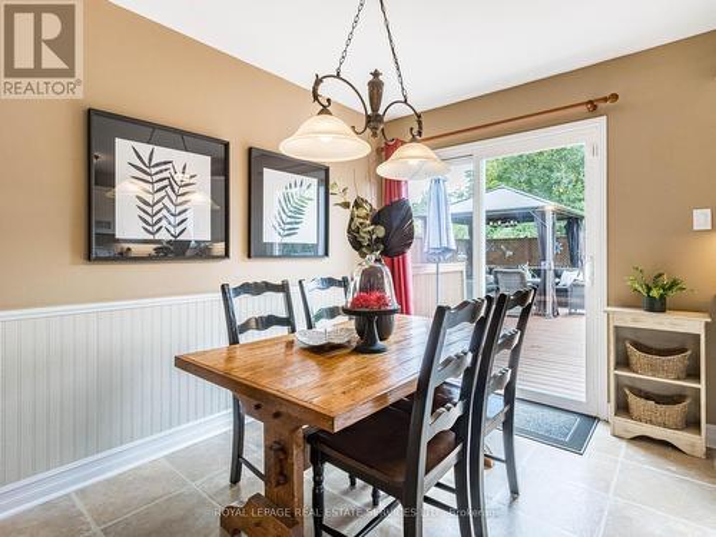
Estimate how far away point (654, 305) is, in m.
2.342
